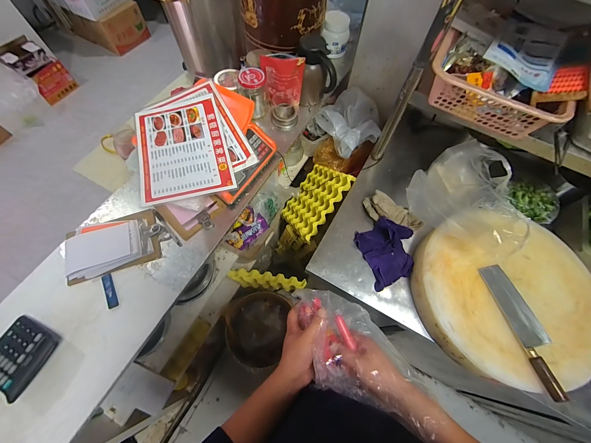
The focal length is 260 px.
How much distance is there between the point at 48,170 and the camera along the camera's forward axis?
2.072m

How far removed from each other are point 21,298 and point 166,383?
1.456 ft

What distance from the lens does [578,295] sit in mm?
691

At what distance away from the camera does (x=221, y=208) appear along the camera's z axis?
0.717 m

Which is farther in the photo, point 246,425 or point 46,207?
point 46,207

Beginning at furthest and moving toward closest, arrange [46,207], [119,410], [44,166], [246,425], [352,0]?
[44,166] → [46,207] → [352,0] → [119,410] → [246,425]

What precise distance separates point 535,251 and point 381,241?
0.424 meters

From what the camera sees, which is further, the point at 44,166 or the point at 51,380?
the point at 44,166

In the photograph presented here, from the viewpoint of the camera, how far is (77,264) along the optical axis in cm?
62.7

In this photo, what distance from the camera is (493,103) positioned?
1.851ft

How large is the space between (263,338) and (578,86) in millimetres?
1227

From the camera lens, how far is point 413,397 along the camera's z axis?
0.400m

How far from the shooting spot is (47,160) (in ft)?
6.925

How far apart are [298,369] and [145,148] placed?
1.995 ft

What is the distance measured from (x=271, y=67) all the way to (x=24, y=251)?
84.44 inches

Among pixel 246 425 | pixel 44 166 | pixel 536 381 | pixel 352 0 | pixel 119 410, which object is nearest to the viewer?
pixel 246 425

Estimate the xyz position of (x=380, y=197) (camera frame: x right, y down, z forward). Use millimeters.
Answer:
(268, -75, 812)

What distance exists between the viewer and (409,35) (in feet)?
2.806

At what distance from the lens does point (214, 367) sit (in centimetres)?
131.2

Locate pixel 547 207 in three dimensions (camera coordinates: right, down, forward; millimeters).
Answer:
(840, -48, 856)

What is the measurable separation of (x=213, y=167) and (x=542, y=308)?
36.09 inches

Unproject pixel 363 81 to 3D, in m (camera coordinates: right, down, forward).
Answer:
(0.281, -0.583, 1.068)
